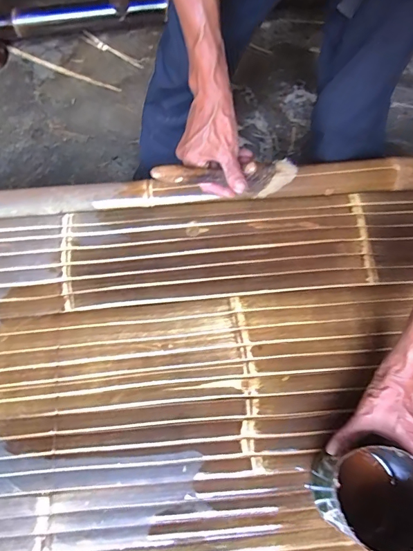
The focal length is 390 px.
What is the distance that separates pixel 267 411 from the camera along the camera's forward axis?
536 mm

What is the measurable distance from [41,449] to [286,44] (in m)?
1.321

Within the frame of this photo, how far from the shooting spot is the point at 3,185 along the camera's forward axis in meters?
1.073

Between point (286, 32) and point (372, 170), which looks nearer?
point (372, 170)

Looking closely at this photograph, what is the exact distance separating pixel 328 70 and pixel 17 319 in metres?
0.603

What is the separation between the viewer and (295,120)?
1.163 metres

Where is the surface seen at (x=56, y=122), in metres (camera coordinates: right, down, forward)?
(-0.440, -0.447, 1.159)

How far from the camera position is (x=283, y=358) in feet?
1.861

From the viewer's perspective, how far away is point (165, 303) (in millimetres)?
595

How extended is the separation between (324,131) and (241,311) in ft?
1.025

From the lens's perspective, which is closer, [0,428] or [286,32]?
[0,428]

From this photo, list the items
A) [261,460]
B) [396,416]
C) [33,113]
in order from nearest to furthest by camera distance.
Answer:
[396,416], [261,460], [33,113]

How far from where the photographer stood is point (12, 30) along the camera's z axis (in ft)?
3.771

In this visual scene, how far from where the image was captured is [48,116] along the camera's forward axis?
116.0 centimetres

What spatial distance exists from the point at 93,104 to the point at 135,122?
14.2cm

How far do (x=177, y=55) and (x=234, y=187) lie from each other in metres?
0.297

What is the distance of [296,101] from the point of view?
3.884 ft

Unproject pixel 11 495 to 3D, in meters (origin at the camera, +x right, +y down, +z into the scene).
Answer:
(-0.251, 0.283, 0.501)

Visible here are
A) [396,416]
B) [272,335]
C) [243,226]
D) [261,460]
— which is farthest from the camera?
[243,226]

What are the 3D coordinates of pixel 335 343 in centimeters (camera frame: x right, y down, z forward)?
(18.8, 10.0, 57.5)

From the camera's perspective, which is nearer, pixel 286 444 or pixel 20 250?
pixel 286 444

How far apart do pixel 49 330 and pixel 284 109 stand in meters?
0.952

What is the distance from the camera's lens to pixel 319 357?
570 millimetres
